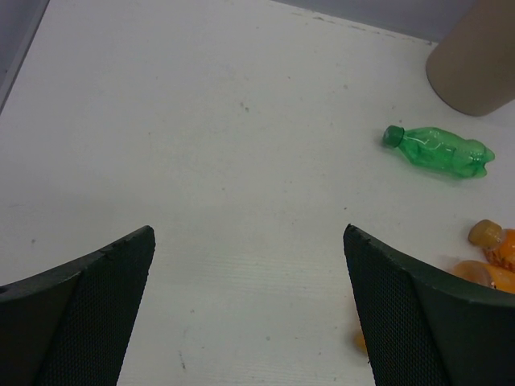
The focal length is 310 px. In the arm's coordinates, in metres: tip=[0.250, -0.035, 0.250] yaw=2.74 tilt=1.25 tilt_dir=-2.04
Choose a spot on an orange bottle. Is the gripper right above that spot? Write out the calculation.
Orange bottle: pixel (487, 235)
Going straight down, the gripper lands at: (210, 296)
Offset right in the picture ≈ 0.383 m
Offset up in the picture ≈ 0.086 m
Picture right, in the arm's axes = (cos(yaw), sin(yaw)) = (cos(2.74), sin(2.74)) = (-0.920, 0.391)
Picture up, in the arm's axes = (-sin(yaw), cos(yaw)) = (-0.391, -0.920)
Move = offset right × picture right + offset up × picture up = 0.383 × (-0.920, 0.391) + 0.086 × (-0.391, -0.920) = (-0.386, 0.071) m
New position = tip + move = (0.250, -0.035) + (-0.386, 0.071) = (-0.136, 0.036) m
Distance to move = √((-0.386)² + 0.071²) = 0.392 m
Lined up (within 0.02 m)? 0.392 ≥ 0.02, so no
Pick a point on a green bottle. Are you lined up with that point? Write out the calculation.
Green bottle: pixel (431, 148)
Going straight down, the gripper lands at: (210, 296)
Offset right in the picture ≈ 0.307 m
Offset up in the picture ≈ 0.209 m
Picture right, in the arm's axes = (cos(yaw), sin(yaw)) = (cos(2.74), sin(2.74)) = (-0.920, 0.391)
Picture up, in the arm's axes = (-sin(yaw), cos(yaw)) = (-0.391, -0.920)
Move = offset right × picture right + offset up × picture up = 0.307 × (-0.920, 0.391) + 0.209 × (-0.391, -0.920) = (-0.364, -0.072) m
New position = tip + move = (0.250, -0.035) + (-0.364, -0.072) = (-0.114, -0.107) m
Distance to move = √((-0.364)² + (-0.072)²) = 0.371 m
Lined up (within 0.02 m)? 0.371 ≥ 0.02, so no
